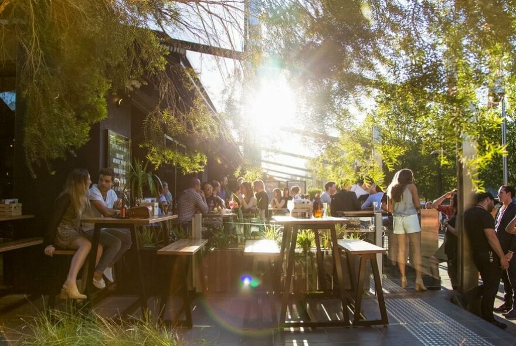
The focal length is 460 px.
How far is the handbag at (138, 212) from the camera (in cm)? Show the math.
Edge pixels: (126, 212), (150, 212)
True span ≈ 22.5 cm
Span in pixels = 150 − 126 = 24 px
Distance from the camera = focal length × true span ÷ span in pixels = 460 × 22.5 ÷ 24 = 431.2 cm
